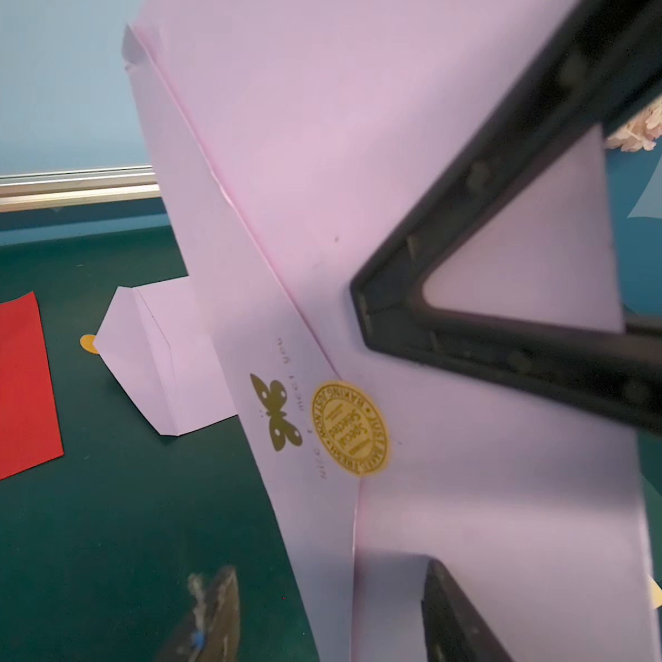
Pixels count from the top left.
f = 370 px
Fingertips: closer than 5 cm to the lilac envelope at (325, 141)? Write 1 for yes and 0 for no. 0
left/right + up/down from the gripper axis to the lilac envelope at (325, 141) 0.1 cm to the left, 9.1 cm up
